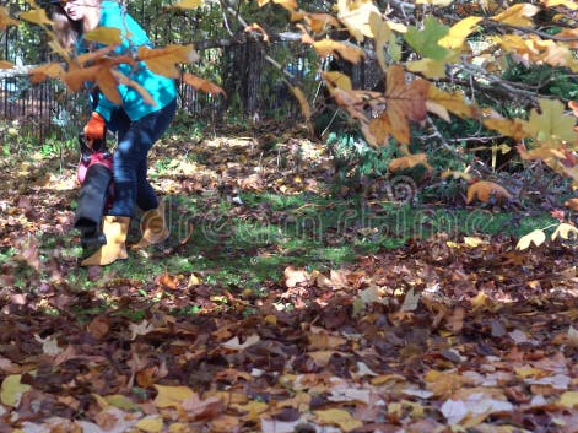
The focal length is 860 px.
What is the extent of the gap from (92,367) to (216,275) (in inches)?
75.0

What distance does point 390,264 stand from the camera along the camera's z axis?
5.08 metres

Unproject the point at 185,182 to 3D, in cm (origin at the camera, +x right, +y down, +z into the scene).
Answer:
(-89, -30, 749)

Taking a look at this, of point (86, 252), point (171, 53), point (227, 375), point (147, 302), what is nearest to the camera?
point (171, 53)

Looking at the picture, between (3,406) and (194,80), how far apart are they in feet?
3.59

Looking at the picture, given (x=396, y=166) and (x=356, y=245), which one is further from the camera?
(x=356, y=245)

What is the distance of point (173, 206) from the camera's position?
663 cm

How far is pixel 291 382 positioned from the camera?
2.67 m

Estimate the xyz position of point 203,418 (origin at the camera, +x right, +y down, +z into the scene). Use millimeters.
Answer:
(-224, 530, 2265)

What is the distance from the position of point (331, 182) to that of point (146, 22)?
11.2 feet

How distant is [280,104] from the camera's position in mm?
9884

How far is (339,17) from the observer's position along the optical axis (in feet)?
7.06

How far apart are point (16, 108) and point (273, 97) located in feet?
9.43

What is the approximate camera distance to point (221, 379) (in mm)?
2731

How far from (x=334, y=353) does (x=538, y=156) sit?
123 cm

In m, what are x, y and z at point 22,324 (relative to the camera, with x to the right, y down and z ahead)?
(-1.13, 0.46, 3.69)

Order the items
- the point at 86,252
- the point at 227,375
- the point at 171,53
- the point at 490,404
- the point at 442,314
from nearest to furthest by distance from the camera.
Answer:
the point at 171,53
the point at 490,404
the point at 227,375
the point at 442,314
the point at 86,252

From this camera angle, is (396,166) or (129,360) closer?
(396,166)

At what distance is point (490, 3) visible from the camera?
3659 mm

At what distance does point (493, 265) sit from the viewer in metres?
4.98

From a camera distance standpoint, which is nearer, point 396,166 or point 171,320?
point 396,166

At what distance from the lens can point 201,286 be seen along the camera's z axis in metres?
4.51

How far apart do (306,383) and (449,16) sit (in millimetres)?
1450
